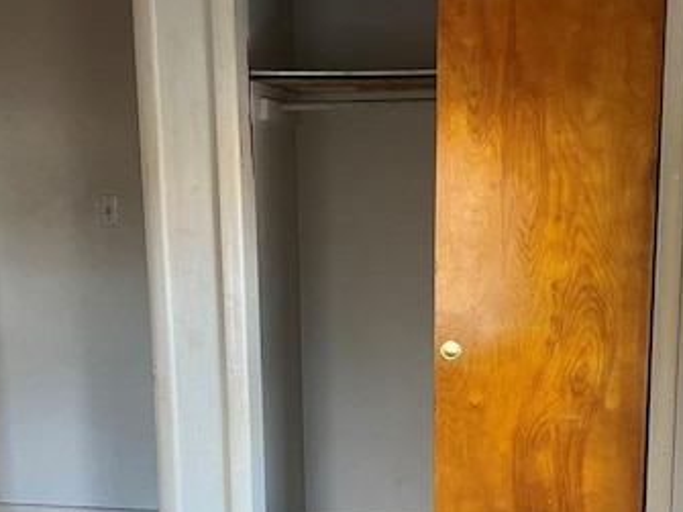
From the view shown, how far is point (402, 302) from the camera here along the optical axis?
11.4 ft

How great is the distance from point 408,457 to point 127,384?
3.68ft

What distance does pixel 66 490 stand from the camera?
12.6 ft

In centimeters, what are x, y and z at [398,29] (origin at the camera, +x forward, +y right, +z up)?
(341, 19, 76)

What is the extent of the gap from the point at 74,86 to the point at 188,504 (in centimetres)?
179

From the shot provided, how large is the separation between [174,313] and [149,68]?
612 mm

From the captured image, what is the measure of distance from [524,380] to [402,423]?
119 centimetres

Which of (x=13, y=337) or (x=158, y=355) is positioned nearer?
(x=158, y=355)

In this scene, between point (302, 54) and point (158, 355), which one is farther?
point (302, 54)

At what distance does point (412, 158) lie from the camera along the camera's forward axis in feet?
11.2

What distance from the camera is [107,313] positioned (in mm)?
3752

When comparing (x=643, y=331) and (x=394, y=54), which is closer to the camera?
(x=643, y=331)

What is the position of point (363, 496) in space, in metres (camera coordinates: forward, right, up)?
(3.60, 0.08, -0.90)

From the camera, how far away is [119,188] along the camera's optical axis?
3683mm

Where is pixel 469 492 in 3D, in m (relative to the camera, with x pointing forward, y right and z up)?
(2.47, 0.33, -0.61)

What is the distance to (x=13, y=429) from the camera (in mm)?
3862

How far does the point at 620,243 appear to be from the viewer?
234 centimetres

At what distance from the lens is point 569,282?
2.37m

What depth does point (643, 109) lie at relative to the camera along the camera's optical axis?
7.57 feet

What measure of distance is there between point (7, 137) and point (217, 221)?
1614mm

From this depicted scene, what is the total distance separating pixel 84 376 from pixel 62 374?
9 cm
